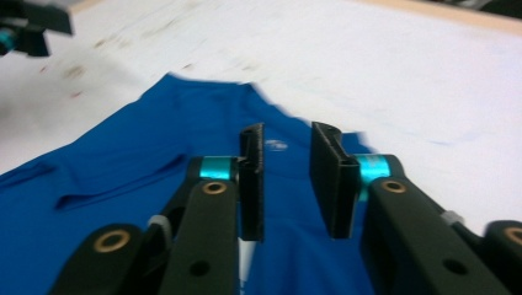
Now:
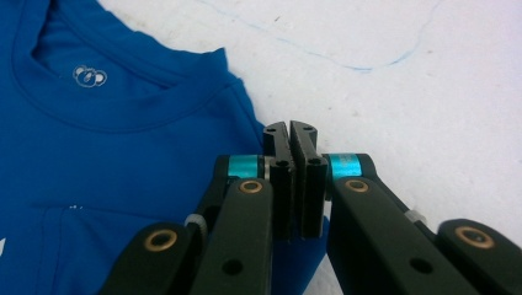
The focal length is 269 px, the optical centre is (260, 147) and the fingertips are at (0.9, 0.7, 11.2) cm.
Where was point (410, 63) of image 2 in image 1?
[475, 142]
